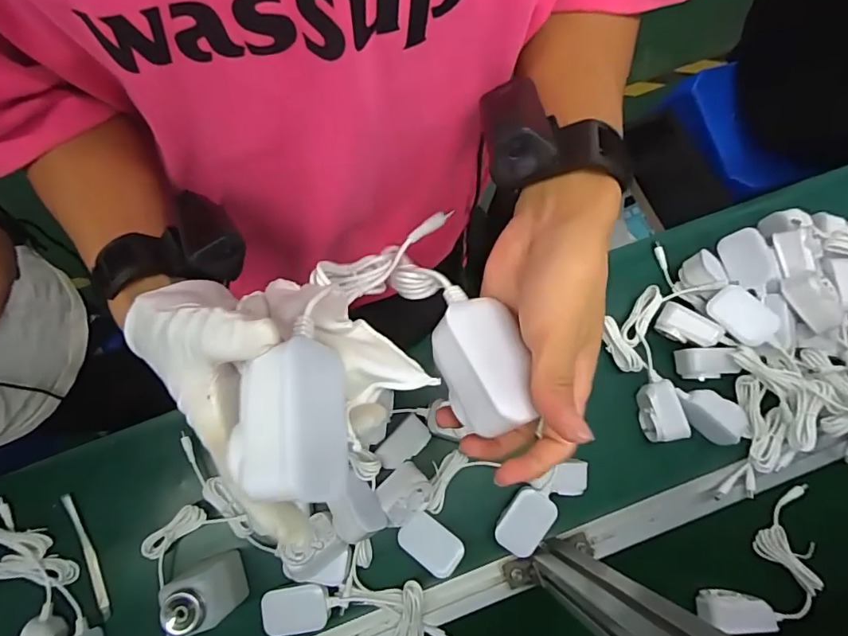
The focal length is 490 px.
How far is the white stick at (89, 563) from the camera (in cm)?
55.9
